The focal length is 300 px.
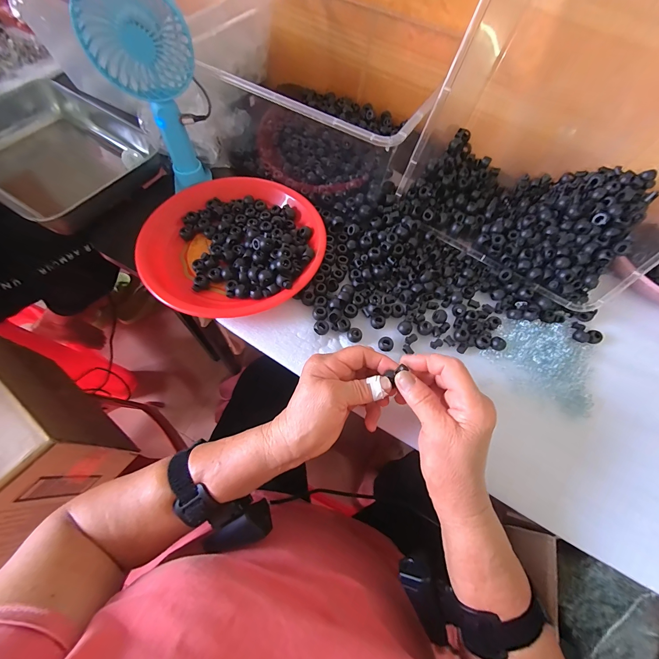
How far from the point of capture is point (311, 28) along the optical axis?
51.2 centimetres

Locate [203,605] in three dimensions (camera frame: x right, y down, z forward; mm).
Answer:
(-90, 197, 213)

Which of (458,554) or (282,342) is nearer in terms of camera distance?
(458,554)

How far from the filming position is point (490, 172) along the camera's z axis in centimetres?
45.7

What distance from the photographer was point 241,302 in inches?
14.06

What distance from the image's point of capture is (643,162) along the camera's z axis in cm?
41.3

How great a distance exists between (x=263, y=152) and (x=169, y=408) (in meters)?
0.886

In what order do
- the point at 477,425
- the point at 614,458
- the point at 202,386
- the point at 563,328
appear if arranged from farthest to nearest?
1. the point at 202,386
2. the point at 563,328
3. the point at 614,458
4. the point at 477,425

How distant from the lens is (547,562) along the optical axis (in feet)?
1.426

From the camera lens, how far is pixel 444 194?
0.436 meters

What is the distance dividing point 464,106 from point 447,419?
458 mm

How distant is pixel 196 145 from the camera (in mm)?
417

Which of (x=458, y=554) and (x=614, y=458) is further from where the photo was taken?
(x=614, y=458)

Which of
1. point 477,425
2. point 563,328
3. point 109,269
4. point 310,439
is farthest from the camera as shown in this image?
point 109,269

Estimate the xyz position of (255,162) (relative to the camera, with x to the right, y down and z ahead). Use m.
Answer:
(-0.113, -0.256, 0.458)

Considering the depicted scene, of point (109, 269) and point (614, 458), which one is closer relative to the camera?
point (614, 458)

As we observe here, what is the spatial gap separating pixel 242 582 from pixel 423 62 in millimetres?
711

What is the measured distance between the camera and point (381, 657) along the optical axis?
222mm

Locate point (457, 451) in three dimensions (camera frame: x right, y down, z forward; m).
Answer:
(0.099, 0.094, 0.231)

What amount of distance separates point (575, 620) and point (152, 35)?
0.936 metres

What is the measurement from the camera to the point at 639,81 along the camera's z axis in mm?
365

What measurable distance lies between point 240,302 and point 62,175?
501 mm

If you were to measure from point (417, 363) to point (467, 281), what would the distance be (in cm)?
18.3
